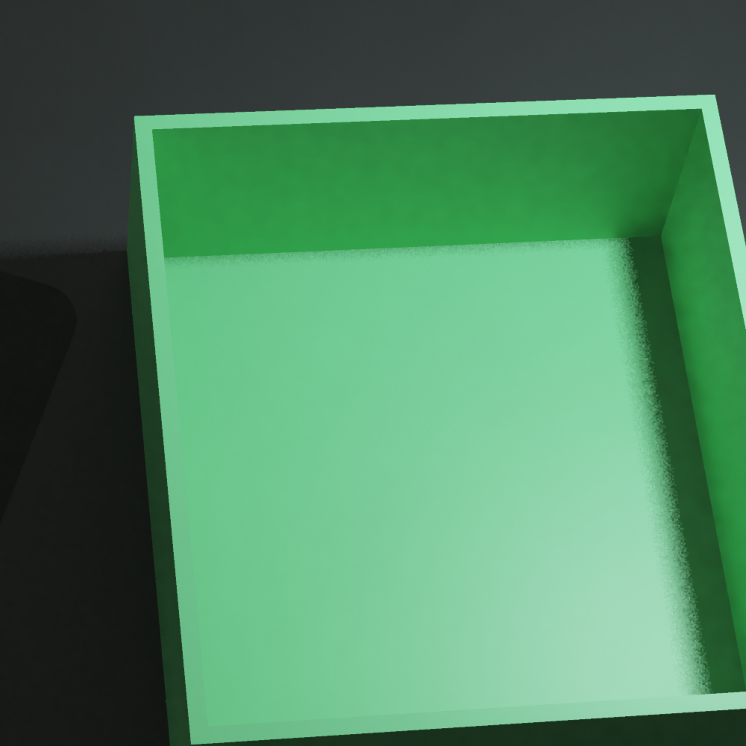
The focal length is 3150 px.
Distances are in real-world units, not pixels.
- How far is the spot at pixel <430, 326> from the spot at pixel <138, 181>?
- I get 13.8cm.
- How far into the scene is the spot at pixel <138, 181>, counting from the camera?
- About 112.1cm.
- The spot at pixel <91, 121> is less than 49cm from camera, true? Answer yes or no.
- no
